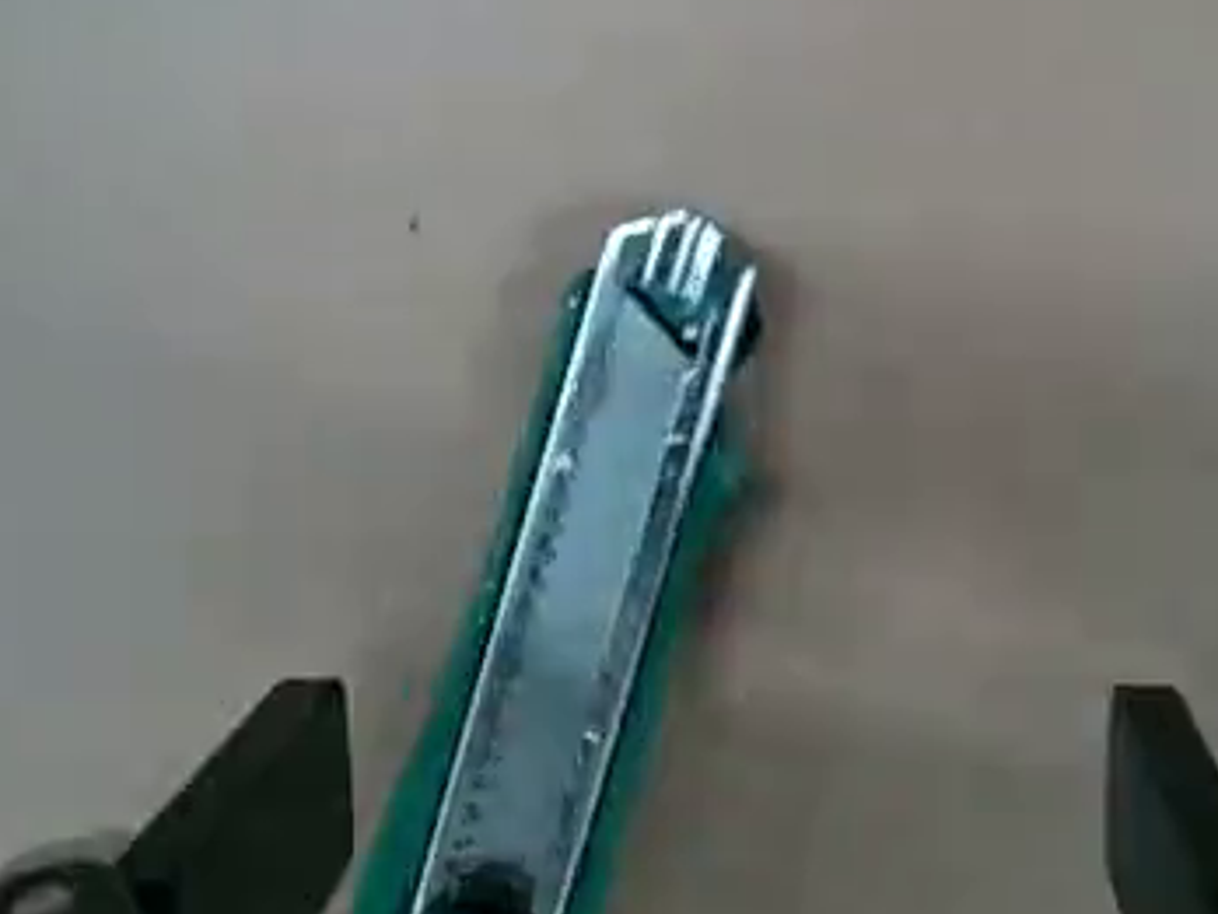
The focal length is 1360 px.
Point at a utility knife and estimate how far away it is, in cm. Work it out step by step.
Location: (579, 621)
Opposite edges: (458, 639), (661, 707)
Size in pixels = √((661 − 458)² + (707 − 639)²) = 214 px
Physical size ≈ 2.9 cm
Depth = focal length × physical size / size in pixels = 1360 × 2.9 / 214 = 18.4 cm
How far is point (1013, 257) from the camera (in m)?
0.194
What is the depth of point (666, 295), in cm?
18.1
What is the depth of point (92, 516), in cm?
19.6
